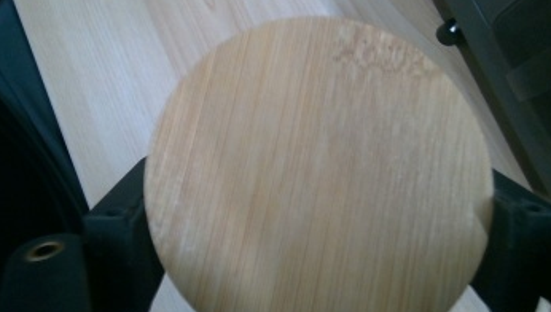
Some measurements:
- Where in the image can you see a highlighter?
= not in the image
- Give the pixel coordinates of the round wooden lid.
= (317, 174)
